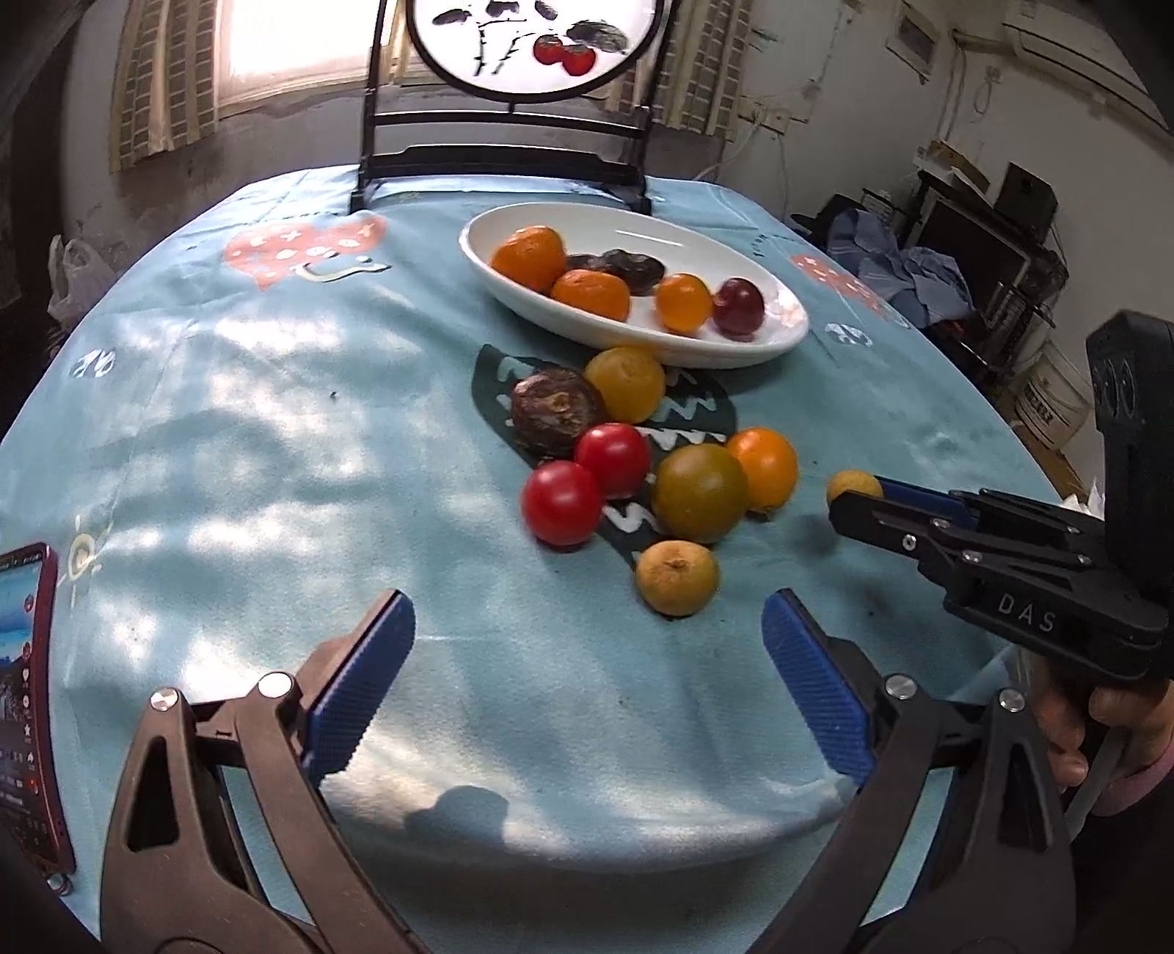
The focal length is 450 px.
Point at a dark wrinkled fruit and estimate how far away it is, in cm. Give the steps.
Position in the image: (556, 405)
Edge pixels: (521, 443), (585, 377)
Size in pixels = √((585 - 521)² + (443 - 377)²) = 92 px
Real size ≈ 4.2 cm
Distance = focal length · real size / size in pixels = 450 · 4.2 / 92 = 20.5 cm
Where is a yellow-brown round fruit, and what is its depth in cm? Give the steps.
Position in the image: (679, 577)
Edge pixels: (635, 578), (719, 578)
Size in pixels = 719 - 635 = 84 px
Real size ≈ 2.8 cm
Distance = focal length · real size / size in pixels = 450 · 2.8 / 84 = 15.0 cm
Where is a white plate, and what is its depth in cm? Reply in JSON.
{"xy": [588, 230], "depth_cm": 37.2}
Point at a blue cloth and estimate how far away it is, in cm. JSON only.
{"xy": [246, 448], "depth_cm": 16.4}
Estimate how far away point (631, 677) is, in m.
0.136
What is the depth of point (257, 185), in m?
0.459
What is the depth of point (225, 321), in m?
0.218
